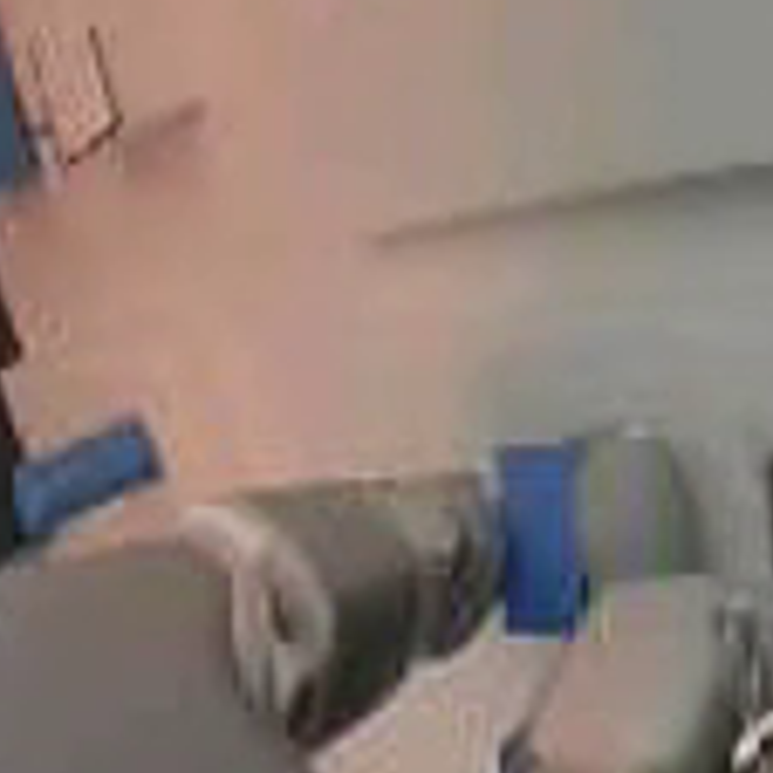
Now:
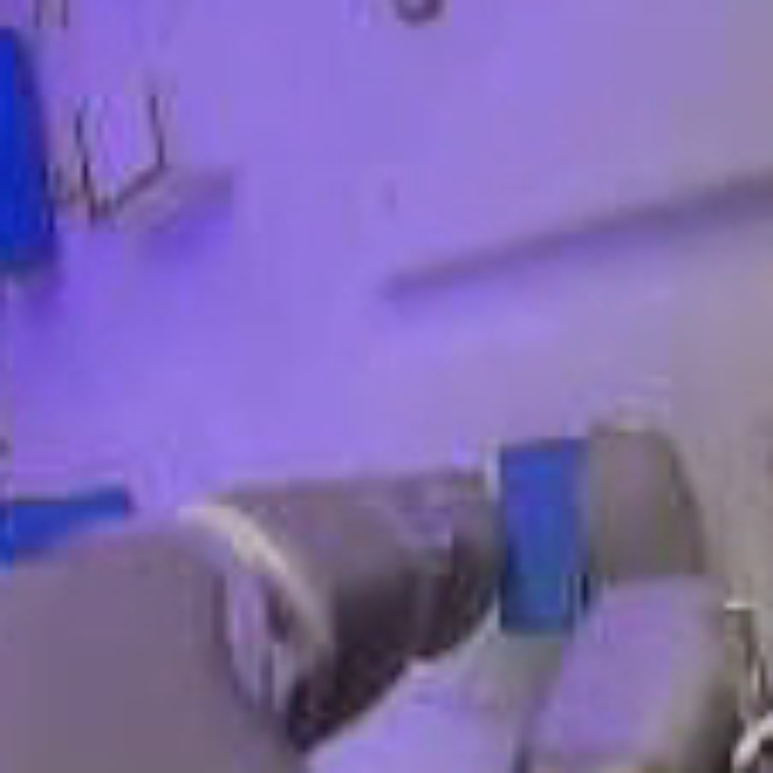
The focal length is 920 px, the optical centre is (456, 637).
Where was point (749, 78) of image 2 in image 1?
[729, 57]
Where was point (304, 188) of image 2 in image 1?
[273, 130]
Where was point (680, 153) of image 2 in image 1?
[658, 137]
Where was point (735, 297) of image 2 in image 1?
[729, 281]
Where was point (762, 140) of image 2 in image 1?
[748, 129]
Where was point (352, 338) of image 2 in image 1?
[342, 283]
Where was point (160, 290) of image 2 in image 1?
[148, 221]
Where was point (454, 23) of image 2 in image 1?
out of view
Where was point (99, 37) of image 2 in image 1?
out of view
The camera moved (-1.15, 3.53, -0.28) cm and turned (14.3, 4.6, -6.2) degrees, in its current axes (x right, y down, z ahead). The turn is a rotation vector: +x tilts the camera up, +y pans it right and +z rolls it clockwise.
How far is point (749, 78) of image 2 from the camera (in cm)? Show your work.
In image 1: (729, 57)
Lens distortion: too large to triangulate
Estimated depth ≈ 11.2 cm
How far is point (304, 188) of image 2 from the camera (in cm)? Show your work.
In image 1: (273, 130)
Lens distortion: too large to triangulate
Estimated depth ≈ 18.3 cm
